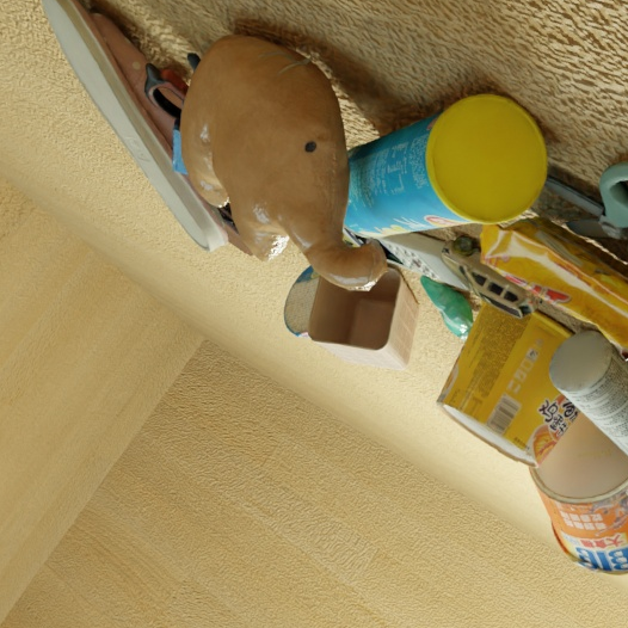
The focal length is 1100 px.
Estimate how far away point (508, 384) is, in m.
0.936
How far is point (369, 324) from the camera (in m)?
1.124
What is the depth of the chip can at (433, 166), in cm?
69.3
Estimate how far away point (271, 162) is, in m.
0.685
